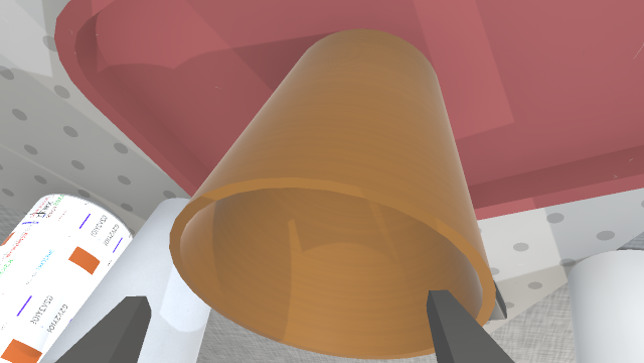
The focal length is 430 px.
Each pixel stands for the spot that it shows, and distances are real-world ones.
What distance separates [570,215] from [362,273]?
0.116m

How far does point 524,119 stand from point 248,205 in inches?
4.46

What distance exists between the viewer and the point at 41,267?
23.9 centimetres

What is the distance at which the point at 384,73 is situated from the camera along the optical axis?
0.130 m

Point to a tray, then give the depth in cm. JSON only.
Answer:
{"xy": [490, 61], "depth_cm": 15.8}

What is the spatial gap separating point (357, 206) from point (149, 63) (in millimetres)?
108

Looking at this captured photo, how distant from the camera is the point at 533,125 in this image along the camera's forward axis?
174 millimetres

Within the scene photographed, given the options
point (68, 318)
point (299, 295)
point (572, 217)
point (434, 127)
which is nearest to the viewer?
point (434, 127)

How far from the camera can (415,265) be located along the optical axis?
0.502ft

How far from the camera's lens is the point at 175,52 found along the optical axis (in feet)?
0.593

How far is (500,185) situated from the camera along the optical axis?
7.65 inches

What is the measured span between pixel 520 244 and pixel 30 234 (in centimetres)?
27.5

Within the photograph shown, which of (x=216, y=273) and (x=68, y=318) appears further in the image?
(x=68, y=318)

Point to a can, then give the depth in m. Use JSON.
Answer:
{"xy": [53, 270], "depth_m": 0.242}

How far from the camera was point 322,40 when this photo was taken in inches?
6.31

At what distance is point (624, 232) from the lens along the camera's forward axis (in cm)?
21.1

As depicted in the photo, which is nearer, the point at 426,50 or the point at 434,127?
the point at 434,127

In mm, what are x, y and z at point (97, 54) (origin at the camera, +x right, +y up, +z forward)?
(-96, 54, 185)

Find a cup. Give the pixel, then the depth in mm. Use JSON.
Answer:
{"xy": [334, 242], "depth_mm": 172}

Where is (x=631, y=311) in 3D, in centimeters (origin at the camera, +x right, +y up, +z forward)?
(14.0, -5.8, 19.6)
